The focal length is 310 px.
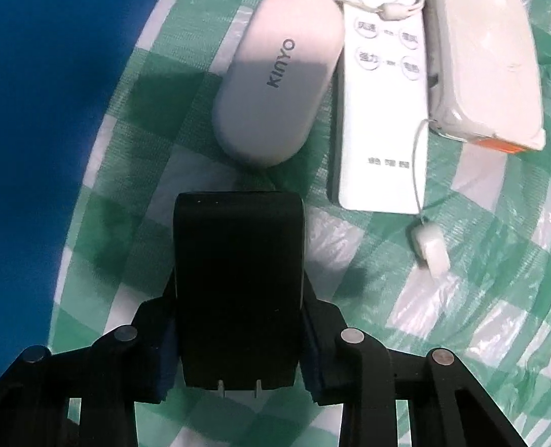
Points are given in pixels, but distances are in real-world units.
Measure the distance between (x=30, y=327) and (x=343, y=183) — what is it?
15.3 centimetres

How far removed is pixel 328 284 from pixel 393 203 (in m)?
0.040

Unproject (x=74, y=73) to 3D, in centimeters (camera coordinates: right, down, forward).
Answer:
(-6.5, -4.9, 7.9)

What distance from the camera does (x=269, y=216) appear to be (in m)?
0.085

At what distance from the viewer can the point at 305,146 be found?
0.114m

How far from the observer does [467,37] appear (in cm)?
8.5

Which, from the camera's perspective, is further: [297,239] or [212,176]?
[212,176]

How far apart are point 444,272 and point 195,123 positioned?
0.119 metres

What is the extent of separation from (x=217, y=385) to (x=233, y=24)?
0.436ft

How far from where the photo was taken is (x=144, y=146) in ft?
0.371

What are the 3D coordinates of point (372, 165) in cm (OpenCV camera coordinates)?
(3.5, -2.0, 10.7)

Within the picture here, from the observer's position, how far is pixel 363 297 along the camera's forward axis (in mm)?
122

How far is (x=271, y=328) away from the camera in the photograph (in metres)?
0.091

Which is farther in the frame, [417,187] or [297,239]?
[417,187]

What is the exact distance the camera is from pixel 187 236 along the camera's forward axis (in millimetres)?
84

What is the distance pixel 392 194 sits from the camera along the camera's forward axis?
0.110 m

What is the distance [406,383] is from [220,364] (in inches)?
2.24

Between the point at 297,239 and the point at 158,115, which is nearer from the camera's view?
the point at 297,239

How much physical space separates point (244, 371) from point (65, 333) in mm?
104

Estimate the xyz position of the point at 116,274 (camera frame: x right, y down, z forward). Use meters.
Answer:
(-0.068, 0.023, 0.123)

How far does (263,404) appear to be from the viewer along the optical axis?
13.2 cm
